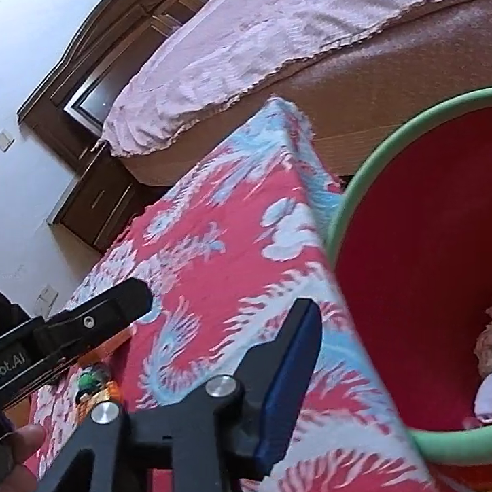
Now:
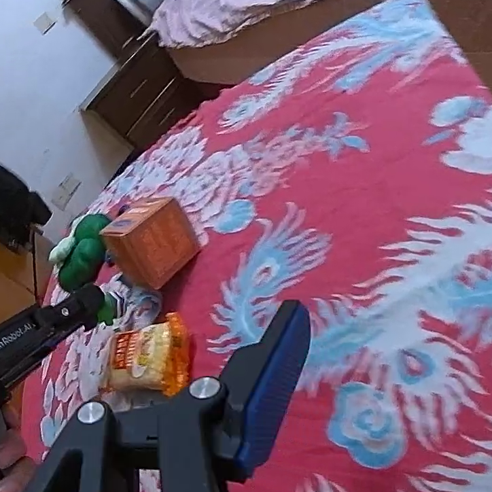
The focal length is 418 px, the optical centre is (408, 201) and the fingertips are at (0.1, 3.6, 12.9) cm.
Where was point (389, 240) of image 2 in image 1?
[229, 316]
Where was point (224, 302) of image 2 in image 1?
[144, 372]
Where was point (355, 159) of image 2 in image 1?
[217, 259]
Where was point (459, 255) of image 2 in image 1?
[261, 322]
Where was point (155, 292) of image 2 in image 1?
[104, 371]
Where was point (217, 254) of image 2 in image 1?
[141, 340]
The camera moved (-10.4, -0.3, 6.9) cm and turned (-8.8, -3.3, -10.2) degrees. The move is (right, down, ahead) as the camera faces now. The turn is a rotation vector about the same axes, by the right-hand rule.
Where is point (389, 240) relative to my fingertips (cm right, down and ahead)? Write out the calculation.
In image 1: (229, 316)
Lens distortion: too large to triangulate
Estimated depth ~ 19.8 cm
Right of the camera = (x - centre x) * depth / focal length = (389 - 408) * 19.8 / 418 = -0.9 cm
Down from the camera = (y - centre y) * depth / focal length = (240 - 201) * 19.8 / 418 = 1.8 cm
Offset = (right, down, depth) - fingertips = (-0.9, 1.8, 19.8) - (0.1, 3.6, 12.9) = (-1.0, -1.8, 6.9) cm
Between the fingers? no
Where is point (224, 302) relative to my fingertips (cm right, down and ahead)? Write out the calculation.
In image 1: (144, 372)
Lens distortion: too large to triangulate
Estimated depth ~ 22.3 cm
Right of the camera ~ -10.8 cm
Down from the camera ~ 5.9 cm
Offset = (right, down, depth) - fingertips = (-10.8, 5.9, 22.3) - (0.1, 3.6, 12.9) = (-10.9, 2.3, 9.4) cm
Between the fingers? no
